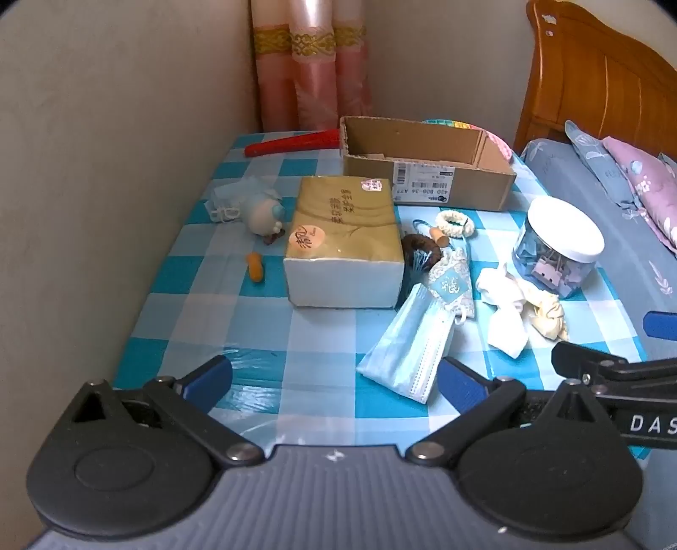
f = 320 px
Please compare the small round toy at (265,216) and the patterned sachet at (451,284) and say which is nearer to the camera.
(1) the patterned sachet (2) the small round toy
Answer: (1)
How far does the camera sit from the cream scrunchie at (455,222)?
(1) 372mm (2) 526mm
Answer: (1)
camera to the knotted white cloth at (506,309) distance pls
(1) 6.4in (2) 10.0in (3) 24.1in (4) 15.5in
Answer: (2)
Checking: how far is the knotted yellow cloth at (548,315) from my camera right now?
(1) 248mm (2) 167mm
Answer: (1)
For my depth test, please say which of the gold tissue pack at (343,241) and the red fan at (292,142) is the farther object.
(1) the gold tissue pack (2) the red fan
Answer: (2)
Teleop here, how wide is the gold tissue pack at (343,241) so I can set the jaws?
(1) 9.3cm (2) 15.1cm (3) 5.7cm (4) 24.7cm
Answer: (1)
